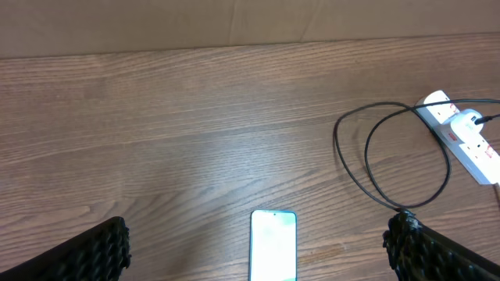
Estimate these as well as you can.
- Tell me the along-axis distance from the gripper's tips to the phone at (273, 231). Round it.
- 23 cm
- Compared with the jaws, is the phone at (273, 231) on the left or the right?
- right
